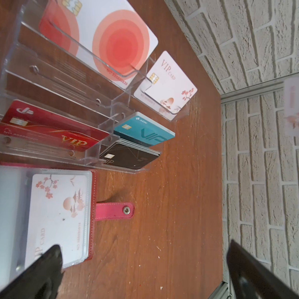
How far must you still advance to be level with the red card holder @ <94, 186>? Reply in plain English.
Around 11.8cm to go.

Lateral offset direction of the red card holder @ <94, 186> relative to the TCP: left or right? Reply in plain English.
The red card holder @ <94, 186>? left.

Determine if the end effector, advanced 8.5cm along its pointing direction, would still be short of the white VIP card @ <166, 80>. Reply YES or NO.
YES

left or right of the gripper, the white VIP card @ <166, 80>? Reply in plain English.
That's right.

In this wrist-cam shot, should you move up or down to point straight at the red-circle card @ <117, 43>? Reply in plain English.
Up, in the camera frame.

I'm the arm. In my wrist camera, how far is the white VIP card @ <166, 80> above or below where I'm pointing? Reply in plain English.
Looks like 7.3cm up.

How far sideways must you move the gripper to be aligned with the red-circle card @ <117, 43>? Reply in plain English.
Close to 2.3cm to the left.

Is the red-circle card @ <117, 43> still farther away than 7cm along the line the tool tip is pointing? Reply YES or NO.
YES

